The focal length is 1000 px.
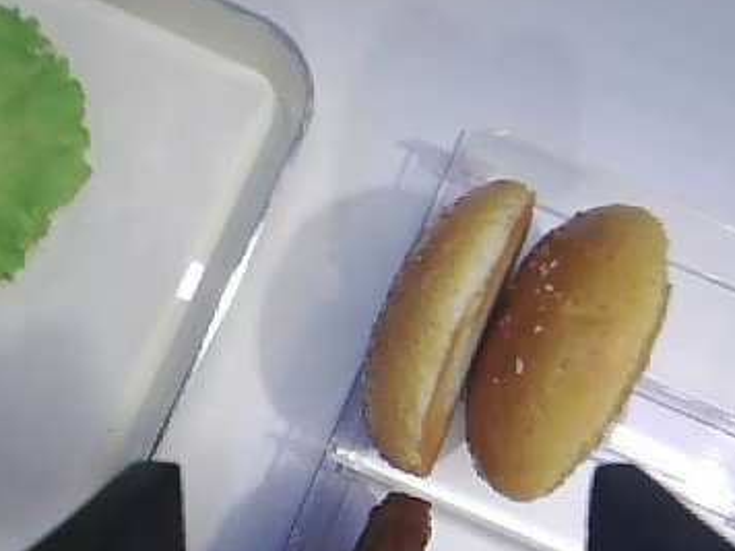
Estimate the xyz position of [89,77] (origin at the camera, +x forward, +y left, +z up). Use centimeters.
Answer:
(36.2, 9.8, 7.0)

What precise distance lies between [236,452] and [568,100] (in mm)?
176

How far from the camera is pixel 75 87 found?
357 millimetres

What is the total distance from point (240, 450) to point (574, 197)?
5.94 inches

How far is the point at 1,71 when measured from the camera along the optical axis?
35.8 centimetres

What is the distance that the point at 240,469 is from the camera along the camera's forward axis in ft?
1.150

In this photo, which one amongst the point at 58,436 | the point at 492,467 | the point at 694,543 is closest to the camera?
the point at 694,543

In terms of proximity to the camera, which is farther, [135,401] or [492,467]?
[135,401]

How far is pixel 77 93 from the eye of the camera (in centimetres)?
35.7

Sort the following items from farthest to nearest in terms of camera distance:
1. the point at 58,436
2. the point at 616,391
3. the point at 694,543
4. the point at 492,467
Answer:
the point at 58,436 > the point at 492,467 > the point at 616,391 > the point at 694,543

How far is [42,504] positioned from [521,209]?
19.1cm

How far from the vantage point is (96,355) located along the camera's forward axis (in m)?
0.350

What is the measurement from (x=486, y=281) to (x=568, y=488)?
0.124 meters

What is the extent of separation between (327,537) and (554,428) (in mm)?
115

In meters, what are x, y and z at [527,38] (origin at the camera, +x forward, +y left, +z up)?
(0.375, -0.059, 0.088)

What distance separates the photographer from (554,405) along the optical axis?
0.265 meters

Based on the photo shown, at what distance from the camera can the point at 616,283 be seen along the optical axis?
0.266 metres

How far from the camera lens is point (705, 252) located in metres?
0.368

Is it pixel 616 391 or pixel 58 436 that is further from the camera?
pixel 58 436

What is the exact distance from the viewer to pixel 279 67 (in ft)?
1.165

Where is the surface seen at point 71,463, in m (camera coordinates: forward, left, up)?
(0.345, 0.101, -0.064)
